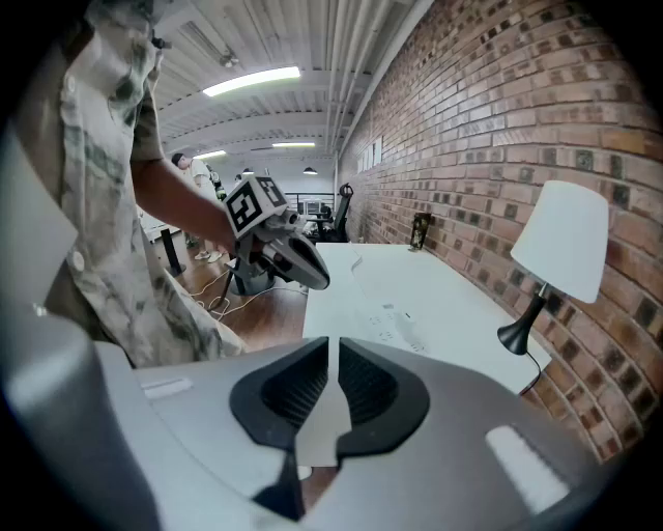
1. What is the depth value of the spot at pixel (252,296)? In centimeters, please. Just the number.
140.2
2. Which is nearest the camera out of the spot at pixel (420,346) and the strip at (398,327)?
spot at pixel (420,346)
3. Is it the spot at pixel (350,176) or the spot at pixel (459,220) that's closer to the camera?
spot at pixel (459,220)
